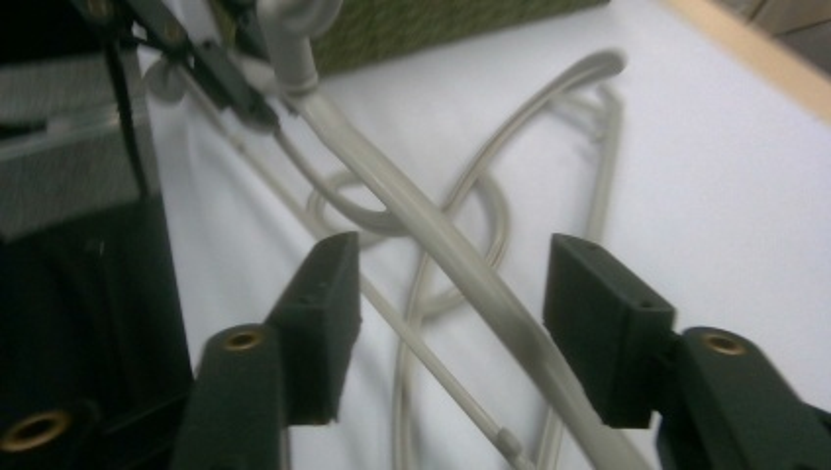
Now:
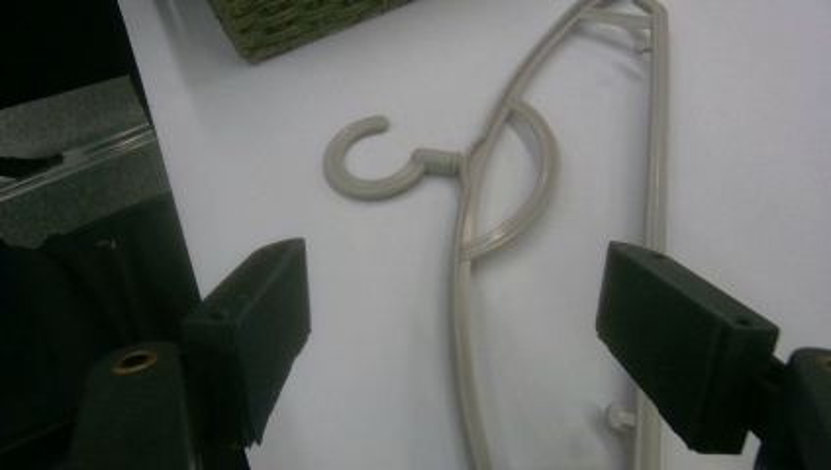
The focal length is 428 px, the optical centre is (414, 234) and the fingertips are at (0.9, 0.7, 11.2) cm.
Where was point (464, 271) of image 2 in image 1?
[416, 325]
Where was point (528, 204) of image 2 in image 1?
[482, 264]
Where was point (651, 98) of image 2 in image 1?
[596, 185]
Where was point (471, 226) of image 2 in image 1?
[427, 286]
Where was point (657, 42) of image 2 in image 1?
[610, 132]
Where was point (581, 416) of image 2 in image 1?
[491, 460]
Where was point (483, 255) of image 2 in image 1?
[434, 313]
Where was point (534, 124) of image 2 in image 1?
[493, 196]
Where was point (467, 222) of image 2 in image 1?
[424, 282]
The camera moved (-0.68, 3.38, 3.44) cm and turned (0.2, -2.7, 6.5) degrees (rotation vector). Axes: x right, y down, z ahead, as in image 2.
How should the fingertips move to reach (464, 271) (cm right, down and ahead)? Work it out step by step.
Same point in image 1: (416, 325)
Lens distortion: small
With the camera's turn undone = (416, 325) rotated by (-0.2, 2.7, -6.5) degrees = (447, 325)
Shift in y = 325 - 271 = 54 px
Pixels from centre = 325 - 234 = 91 px
Depth = (focal length · move down - pixels from centre · move ahead) / shift = (428 · 3.38 - 91 · 3.44) / 54 = (1446.64 - 313.04) / 54 = 1133.6 / 54 = 21.0 cm
Right of the camera = (x - centre x) · depth / focal length = (464 - 414) · 21.0 / 428 = 2.5 cm
Down from the camera = (y - centre y) · depth / focal length = (271 - 234) · 21.0 / 428 = 1.8 cm
Offset = (right, down, depth) - fingertips = (2.5, 1.8, 21.0) - (0.9, 0.7, 11.2) = (1.6, 1.1, 9.8) cm
Between the fingers? no
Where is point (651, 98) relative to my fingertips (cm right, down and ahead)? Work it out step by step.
Same point in image 1: (596, 185)
Lens distortion: small
With the camera's turn undone = (596, 185) rotated by (-0.2, 2.7, -6.5) degrees = (613, 164)
Shift in y = 164 - 98 = 66 px
Pixels from centre = 164 - 234 = -70 px
Depth = (focal length · move down - pixels from centre · move ahead) / shift = (428 · 3.38 - (-70) · 3.44) / 66 = (1446.64 - (-240.8)) / 66 = 1687.44 / 66 = 25.6 cm
Right of the camera = (x - centre x) · depth / focal length = (651 - 414) · 25.6 / 428 = 14.2 cm
Down from the camera = (y - centre y) · depth / focal length = (98 - 234) · 25.6 / 428 = -8.1 cm
Offset = (right, down, depth) - fingertips = (14.2, -8.1, 25.6) - (0.9, 0.7, 11.2) = (13.3, -8.8, 14.4) cm
Between the fingers? no
